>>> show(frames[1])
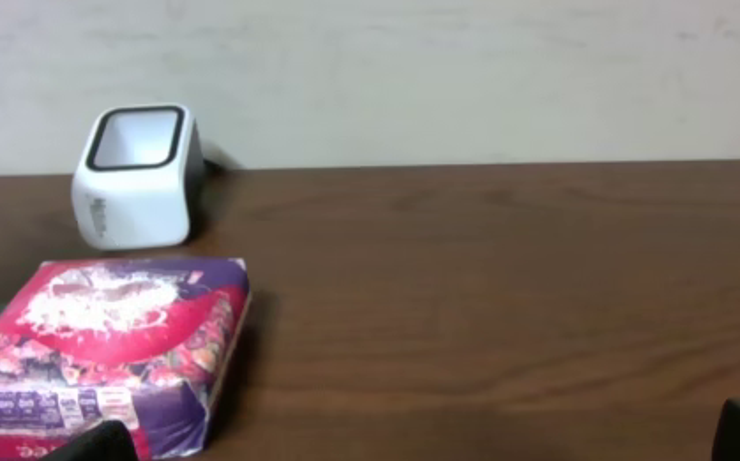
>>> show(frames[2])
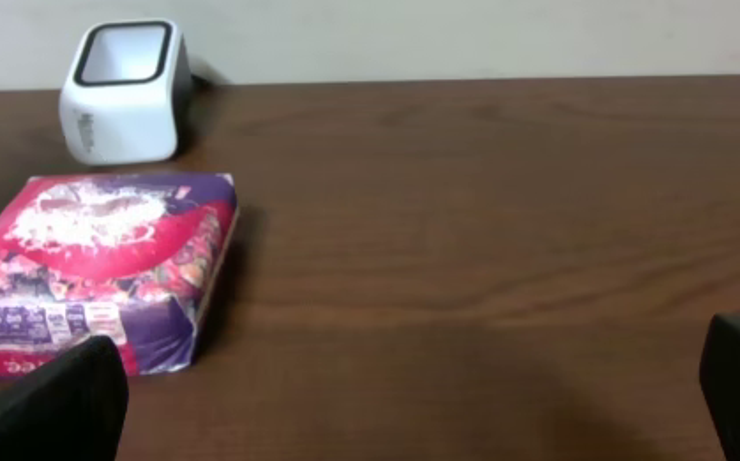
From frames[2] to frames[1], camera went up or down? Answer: up
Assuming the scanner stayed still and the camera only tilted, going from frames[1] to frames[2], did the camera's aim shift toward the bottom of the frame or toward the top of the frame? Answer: toward the bottom of the frame
